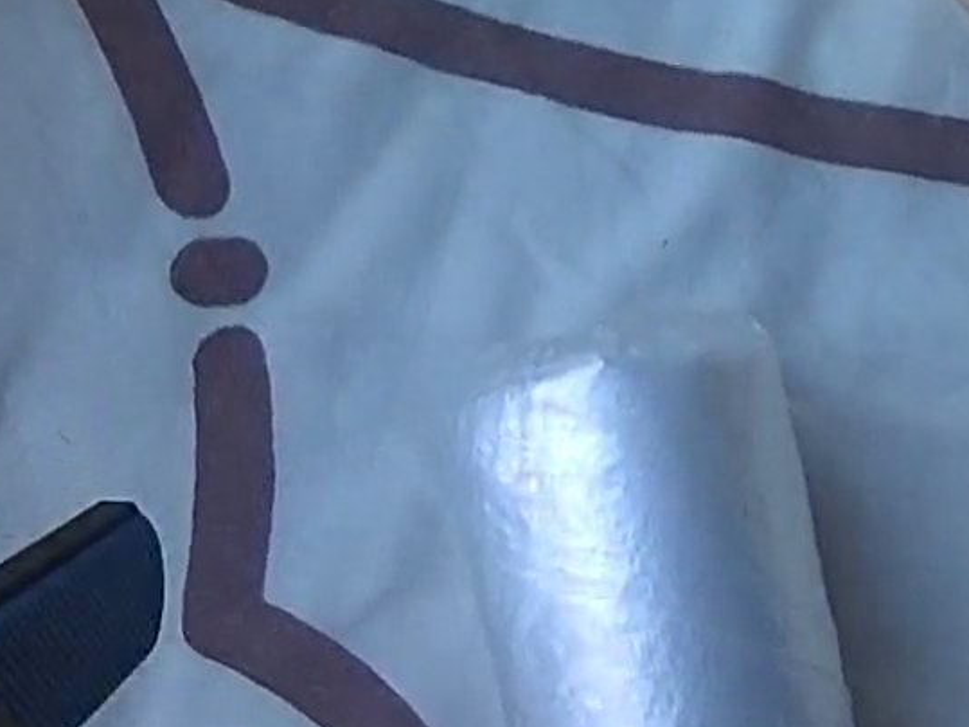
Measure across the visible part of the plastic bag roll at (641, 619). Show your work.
True span ≈ 4.3 cm
Endpoints: (494, 649), (821, 583)
Span in the image = √((821 - 494)² + (649 - 583)²) = 334 px
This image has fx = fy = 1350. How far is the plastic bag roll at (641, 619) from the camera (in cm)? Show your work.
Depth = focal length × true span / span in the image = 1350 × 4.3 / 334 = 17.4 cm
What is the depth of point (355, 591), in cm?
18.9
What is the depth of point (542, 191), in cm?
21.2
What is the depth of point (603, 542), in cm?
16.1
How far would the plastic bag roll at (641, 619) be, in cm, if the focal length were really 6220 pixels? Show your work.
Depth = focal length × true span / span in the image = 6220 × 4.3 / 334 = 80.1 cm
